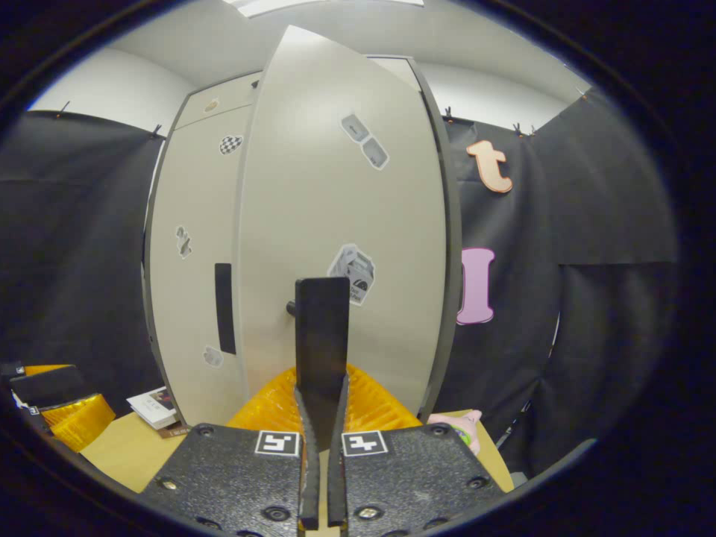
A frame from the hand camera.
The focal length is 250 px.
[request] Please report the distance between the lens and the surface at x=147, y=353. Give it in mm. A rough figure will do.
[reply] 766 mm
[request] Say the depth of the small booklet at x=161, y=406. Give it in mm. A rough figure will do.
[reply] 382 mm
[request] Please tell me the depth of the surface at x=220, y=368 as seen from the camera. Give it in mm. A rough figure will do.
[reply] 321 mm
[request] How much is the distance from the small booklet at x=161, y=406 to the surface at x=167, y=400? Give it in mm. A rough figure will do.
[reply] 39 mm
